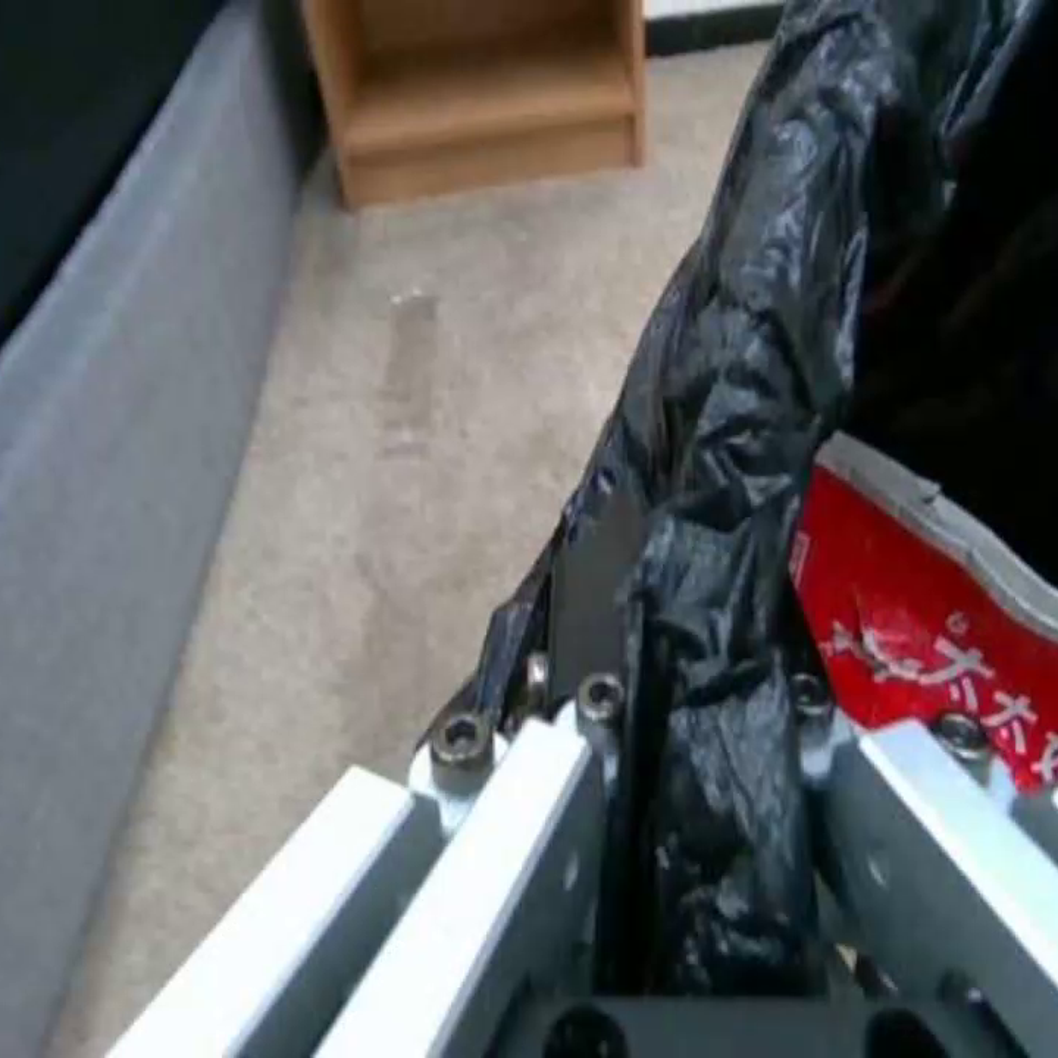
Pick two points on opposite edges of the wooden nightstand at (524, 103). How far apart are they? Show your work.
Real size ≈ 39.5 cm
Edge pixels: (325, 103), (645, 103)
Apparent size = 645 - 325 = 320 px
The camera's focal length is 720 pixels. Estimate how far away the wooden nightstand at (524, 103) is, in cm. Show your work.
Distance = focal length · real size / apparent size = 720 · 39.5 / 320 = 88.9 cm
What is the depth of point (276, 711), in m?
0.489
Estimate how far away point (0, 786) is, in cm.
34.8
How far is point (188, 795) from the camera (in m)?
0.455
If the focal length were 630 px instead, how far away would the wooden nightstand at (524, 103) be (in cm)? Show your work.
Distance = focal length · real size / apparent size = 630 · 39.5 / 320 = 77.8 cm
